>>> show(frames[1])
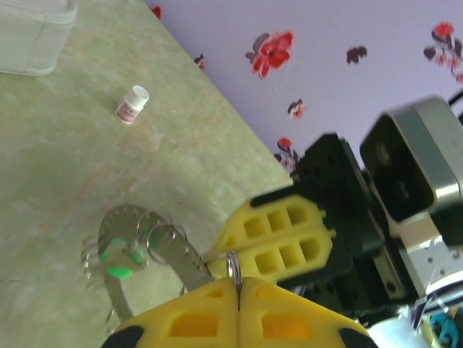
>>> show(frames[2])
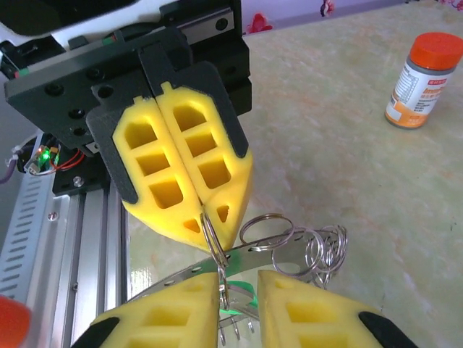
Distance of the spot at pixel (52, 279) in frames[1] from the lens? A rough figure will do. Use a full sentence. The distance from the camera to the spot at pixel (52, 279) in frames[1] is 0.27 m.
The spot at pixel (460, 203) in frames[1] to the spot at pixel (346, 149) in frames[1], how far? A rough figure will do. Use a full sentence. The vector from the spot at pixel (460, 203) in frames[1] to the spot at pixel (346, 149) in frames[1] has a length of 0.08 m.
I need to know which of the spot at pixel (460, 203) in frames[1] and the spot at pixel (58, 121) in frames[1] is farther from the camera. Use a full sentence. Comparing the spot at pixel (58, 121) in frames[1] and the spot at pixel (460, 203) in frames[1], the more distant object is the spot at pixel (58, 121) in frames[1].
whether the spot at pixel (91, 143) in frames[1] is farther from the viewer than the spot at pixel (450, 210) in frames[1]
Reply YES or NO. YES
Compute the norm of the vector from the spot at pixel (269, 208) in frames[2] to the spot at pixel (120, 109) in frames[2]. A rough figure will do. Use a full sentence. The distance of the spot at pixel (269, 208) in frames[2] from the spot at pixel (120, 109) in frames[2] is about 0.24 m.
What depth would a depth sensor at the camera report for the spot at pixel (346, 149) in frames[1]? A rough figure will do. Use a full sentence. The spot at pixel (346, 149) in frames[1] has a depth from the camera of 0.19 m.
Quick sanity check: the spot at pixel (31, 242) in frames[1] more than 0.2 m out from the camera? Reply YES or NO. YES
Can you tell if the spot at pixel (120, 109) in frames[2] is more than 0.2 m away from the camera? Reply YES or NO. NO
